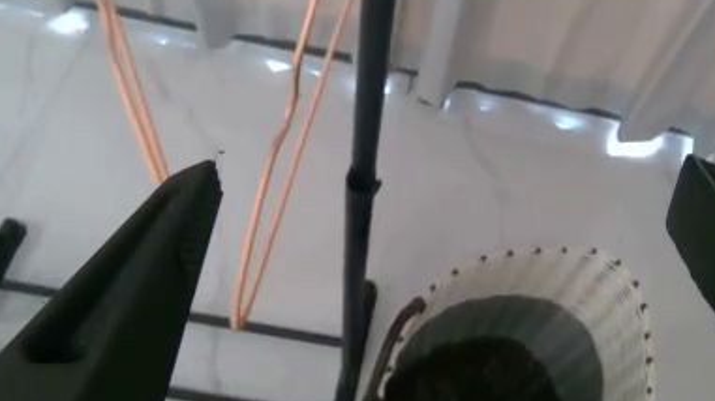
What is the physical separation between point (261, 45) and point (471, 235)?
700 millimetres

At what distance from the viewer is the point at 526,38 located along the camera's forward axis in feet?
4.321

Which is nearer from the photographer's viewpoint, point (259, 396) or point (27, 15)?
point (259, 396)

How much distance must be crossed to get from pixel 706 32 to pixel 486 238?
2.003 ft

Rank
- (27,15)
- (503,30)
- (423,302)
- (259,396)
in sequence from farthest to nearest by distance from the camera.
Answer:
(27,15)
(503,30)
(259,396)
(423,302)

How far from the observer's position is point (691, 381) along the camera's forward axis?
1180 mm

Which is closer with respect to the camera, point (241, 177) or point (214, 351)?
point (214, 351)

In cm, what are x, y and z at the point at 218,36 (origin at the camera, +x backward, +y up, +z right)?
(-149.5, 39.7, -33.3)

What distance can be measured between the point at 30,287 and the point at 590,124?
127.3 cm

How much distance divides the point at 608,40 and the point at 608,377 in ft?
2.475

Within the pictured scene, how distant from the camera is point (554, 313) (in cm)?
93.3

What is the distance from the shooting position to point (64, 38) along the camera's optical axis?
152.8cm

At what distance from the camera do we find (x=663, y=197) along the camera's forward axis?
1374 millimetres

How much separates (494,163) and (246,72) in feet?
2.089

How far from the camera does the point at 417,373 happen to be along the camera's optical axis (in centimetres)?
108.9

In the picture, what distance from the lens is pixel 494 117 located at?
1466mm

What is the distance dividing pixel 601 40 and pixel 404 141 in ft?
1.599

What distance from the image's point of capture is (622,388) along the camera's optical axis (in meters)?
0.796

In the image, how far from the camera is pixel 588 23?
1.237 m

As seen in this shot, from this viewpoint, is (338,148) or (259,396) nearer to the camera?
(259,396)

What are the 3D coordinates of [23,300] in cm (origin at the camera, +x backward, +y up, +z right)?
(-120.9, -19.2, -63.6)

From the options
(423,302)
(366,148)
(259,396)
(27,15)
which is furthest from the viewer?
(27,15)

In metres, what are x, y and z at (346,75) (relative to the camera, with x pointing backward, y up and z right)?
(-1.496, 0.305, -0.025)
